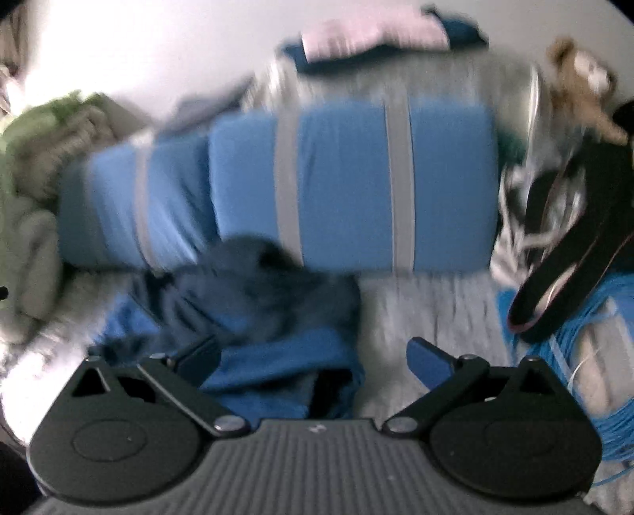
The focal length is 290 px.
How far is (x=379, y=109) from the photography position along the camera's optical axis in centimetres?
47.4

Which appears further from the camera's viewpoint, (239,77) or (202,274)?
(239,77)

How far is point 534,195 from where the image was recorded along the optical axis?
394 mm

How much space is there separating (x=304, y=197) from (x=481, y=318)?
388 mm

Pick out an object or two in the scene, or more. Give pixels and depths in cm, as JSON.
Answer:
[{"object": "black strap", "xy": [571, 245], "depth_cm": 34.1}, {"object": "pale quilted bed", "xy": [427, 317], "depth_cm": 47.1}, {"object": "crumpled blue garment", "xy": [258, 317], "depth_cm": 49.7}]

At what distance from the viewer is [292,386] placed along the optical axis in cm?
36.1

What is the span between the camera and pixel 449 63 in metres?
0.450

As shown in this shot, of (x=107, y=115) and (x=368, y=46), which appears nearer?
(x=368, y=46)

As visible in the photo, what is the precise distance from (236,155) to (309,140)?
0.155m

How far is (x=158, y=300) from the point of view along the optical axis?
53.9cm

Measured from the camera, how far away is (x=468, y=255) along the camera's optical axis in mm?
516

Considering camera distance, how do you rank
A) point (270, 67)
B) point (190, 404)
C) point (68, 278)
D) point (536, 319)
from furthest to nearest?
1. point (68, 278)
2. point (270, 67)
3. point (536, 319)
4. point (190, 404)

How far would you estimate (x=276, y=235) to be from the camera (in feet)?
1.916

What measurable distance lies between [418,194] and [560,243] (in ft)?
0.887

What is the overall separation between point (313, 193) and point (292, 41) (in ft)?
1.573

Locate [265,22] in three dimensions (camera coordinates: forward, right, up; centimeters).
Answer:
(58.6, -14.1, 67.2)

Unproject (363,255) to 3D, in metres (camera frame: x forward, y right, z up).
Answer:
(0.562, 0.088, 0.027)

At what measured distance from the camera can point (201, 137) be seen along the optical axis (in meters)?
0.603
